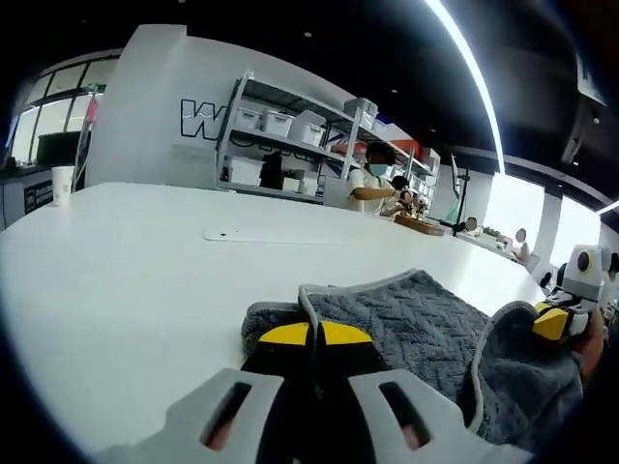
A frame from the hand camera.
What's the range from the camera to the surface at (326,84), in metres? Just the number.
2.61
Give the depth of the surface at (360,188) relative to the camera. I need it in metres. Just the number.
1.41
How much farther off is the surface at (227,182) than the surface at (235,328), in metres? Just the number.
1.69
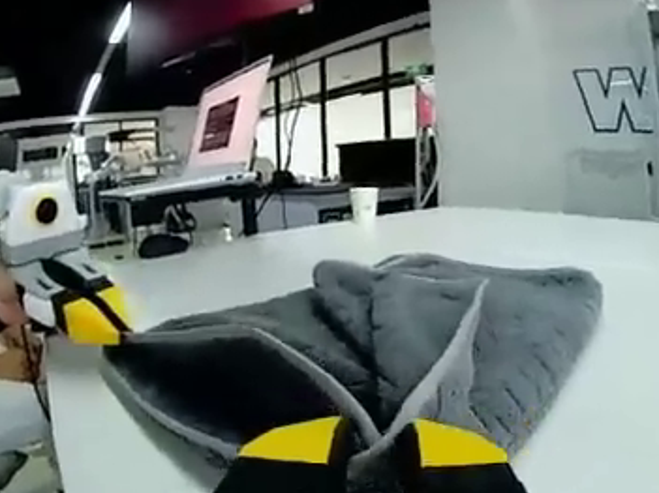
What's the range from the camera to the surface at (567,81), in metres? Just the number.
2.23
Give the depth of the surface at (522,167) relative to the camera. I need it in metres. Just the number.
2.41
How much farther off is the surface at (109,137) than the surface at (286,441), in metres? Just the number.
5.76
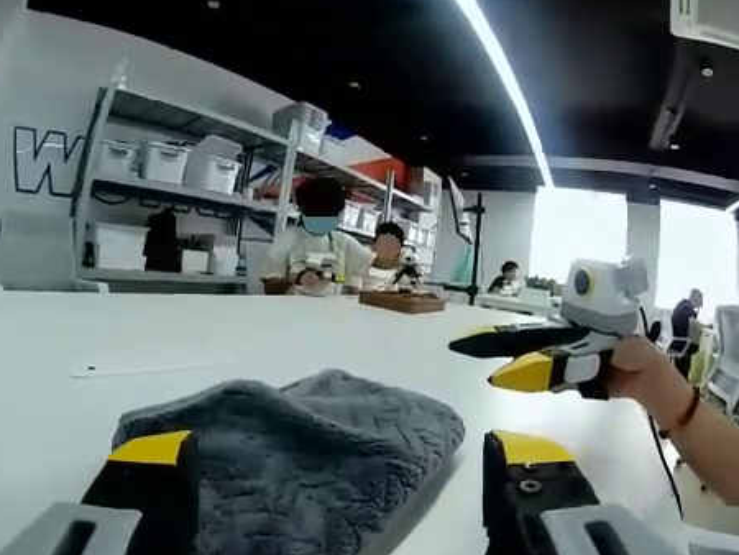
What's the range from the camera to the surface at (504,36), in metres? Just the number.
2.27
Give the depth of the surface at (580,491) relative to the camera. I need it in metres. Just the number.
0.07
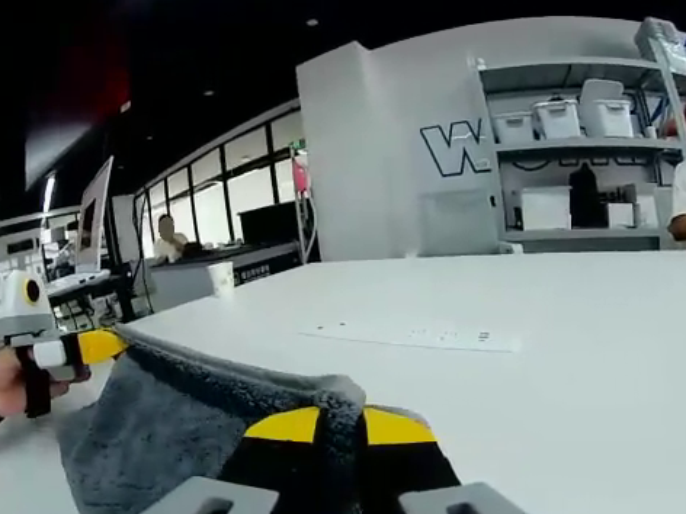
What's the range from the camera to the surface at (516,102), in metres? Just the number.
1.95
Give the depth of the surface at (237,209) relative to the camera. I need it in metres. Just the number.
4.34
